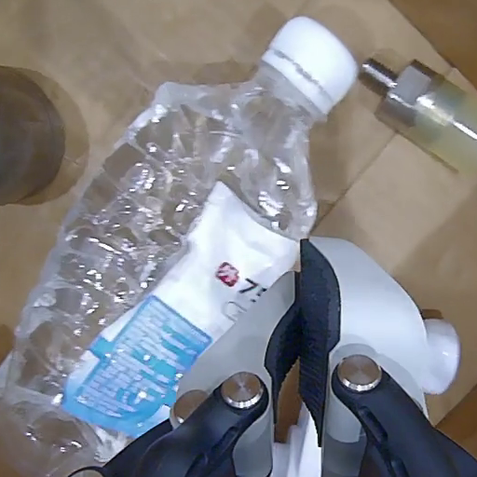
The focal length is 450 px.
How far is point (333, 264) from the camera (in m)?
0.109
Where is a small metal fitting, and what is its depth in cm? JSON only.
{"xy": [437, 115], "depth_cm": 16.5}
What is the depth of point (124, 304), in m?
0.146
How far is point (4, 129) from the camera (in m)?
0.132
